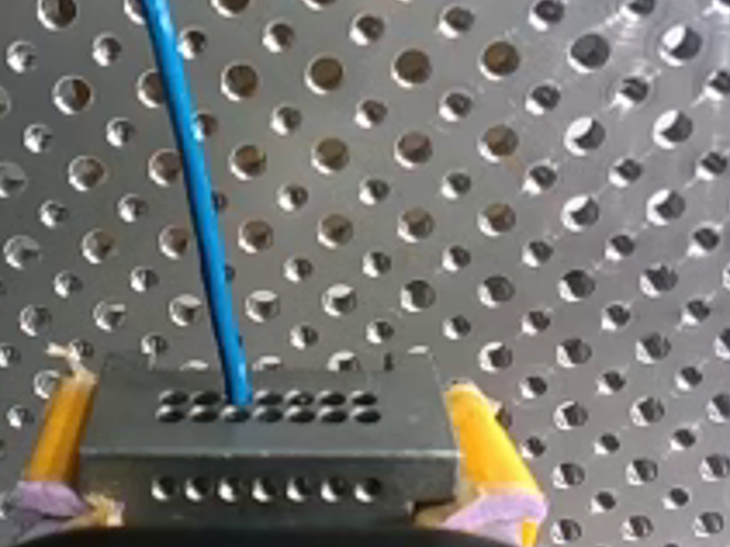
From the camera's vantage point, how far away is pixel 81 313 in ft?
0.871

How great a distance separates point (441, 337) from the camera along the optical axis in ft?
0.904

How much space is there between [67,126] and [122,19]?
0.030 metres

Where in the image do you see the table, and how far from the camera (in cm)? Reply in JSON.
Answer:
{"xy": [645, 164], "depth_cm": 25.6}

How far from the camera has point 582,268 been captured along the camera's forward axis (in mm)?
268

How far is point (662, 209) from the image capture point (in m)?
0.268

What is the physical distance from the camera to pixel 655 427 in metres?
0.292

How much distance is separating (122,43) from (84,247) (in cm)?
5.4

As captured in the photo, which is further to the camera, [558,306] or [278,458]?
[558,306]

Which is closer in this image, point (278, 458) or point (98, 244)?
point (278, 458)

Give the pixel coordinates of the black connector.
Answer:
[268,444]

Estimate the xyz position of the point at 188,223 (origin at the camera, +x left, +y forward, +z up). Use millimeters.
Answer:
(44, 256, 12)

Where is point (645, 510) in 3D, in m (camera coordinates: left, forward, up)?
(-0.078, 0.305, -0.067)

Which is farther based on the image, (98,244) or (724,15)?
(98,244)

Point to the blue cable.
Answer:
[185,143]

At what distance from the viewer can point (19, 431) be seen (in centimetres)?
28.1

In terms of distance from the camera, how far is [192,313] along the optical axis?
0.271 m

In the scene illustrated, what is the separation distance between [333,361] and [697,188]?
100mm

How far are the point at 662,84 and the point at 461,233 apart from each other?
0.187 feet

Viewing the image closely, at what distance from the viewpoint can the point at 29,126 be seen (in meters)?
0.241
